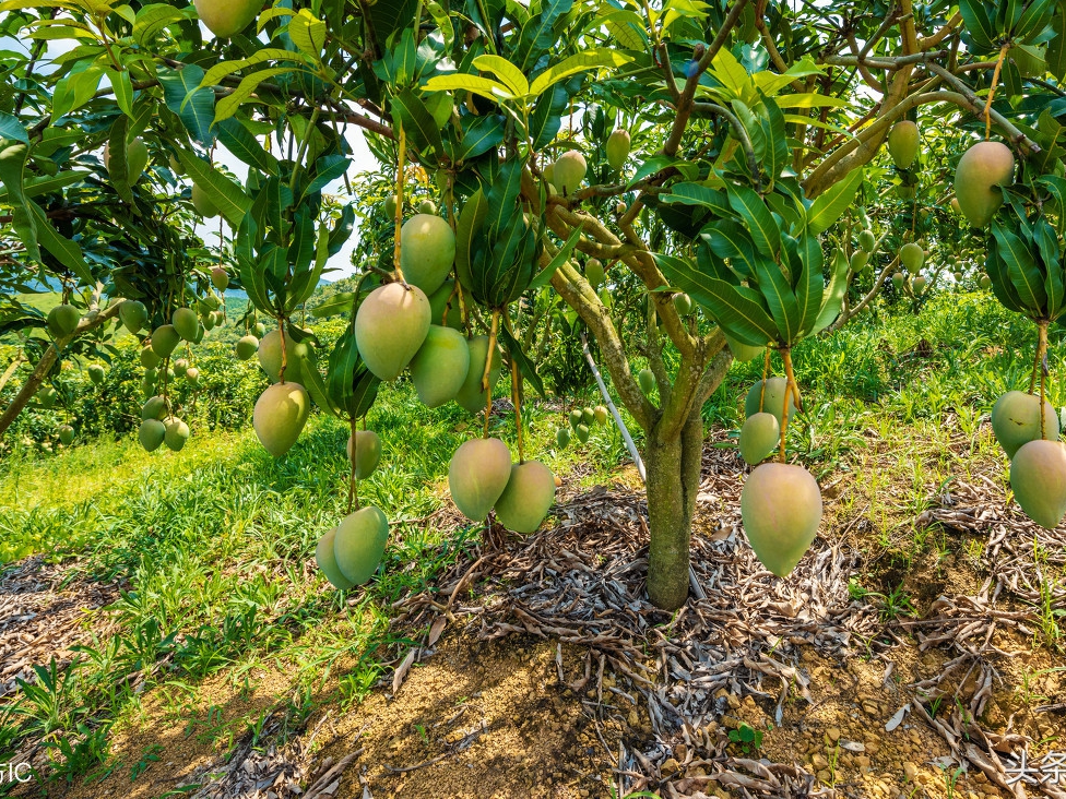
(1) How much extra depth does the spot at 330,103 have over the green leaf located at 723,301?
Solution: 15.6 cm
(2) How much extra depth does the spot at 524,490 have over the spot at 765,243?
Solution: 11.1 cm
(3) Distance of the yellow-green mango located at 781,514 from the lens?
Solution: 70.9 cm
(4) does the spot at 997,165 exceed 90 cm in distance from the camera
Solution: no
